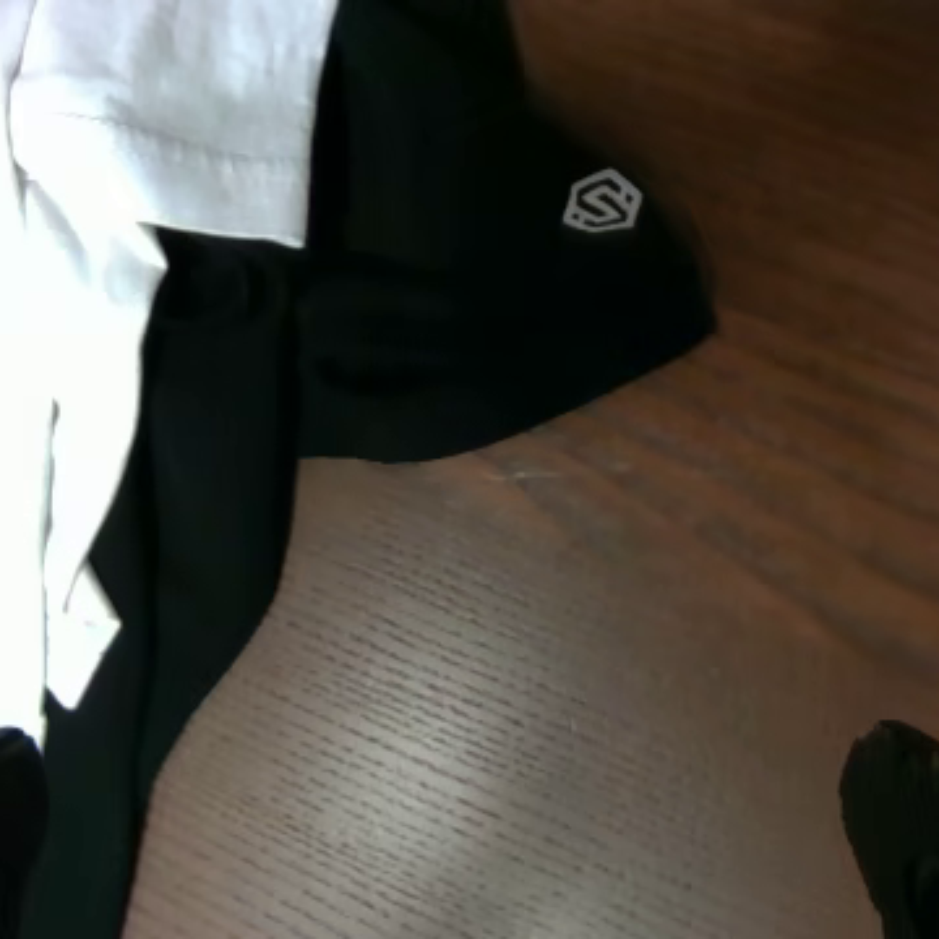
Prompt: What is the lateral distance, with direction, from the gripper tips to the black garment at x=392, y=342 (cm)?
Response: left 1.3cm

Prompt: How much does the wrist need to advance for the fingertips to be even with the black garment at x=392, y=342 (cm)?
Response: 13.2cm

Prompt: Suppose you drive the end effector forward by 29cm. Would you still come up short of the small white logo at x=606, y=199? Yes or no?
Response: no

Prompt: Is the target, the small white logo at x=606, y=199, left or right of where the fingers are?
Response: right

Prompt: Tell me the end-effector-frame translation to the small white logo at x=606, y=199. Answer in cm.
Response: right 3.9cm, up 4.1cm and forward 14.3cm

